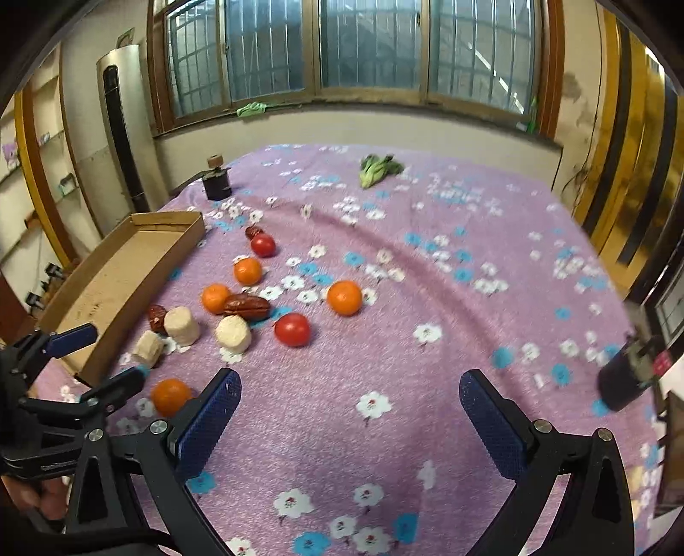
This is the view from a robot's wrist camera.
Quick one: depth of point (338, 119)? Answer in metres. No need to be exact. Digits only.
1.18

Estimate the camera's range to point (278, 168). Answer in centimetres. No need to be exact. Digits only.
58

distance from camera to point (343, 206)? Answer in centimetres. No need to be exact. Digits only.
41

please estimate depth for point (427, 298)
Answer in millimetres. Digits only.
264

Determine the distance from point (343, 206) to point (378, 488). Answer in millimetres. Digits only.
387

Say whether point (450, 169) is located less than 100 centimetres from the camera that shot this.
Yes

